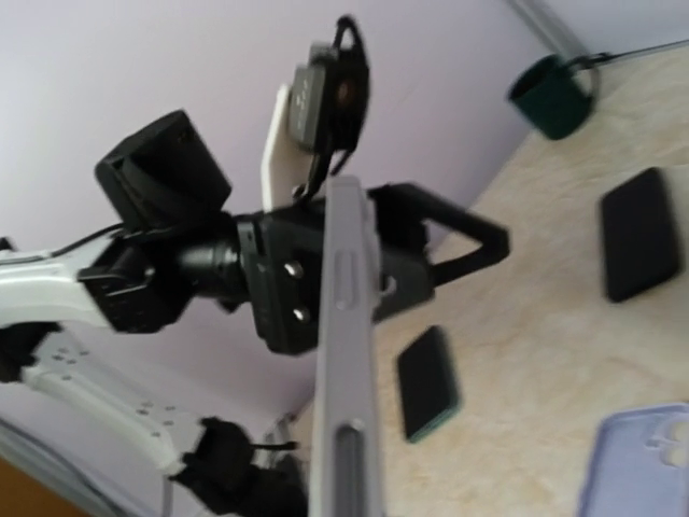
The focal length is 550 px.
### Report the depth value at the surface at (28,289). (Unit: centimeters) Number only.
41.5

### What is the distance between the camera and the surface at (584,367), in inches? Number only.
16.3

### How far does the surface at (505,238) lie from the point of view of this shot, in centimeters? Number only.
27.8

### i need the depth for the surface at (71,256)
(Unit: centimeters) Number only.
40.7

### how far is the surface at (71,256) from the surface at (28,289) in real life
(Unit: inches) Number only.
2.1

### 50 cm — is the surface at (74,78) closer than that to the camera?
no

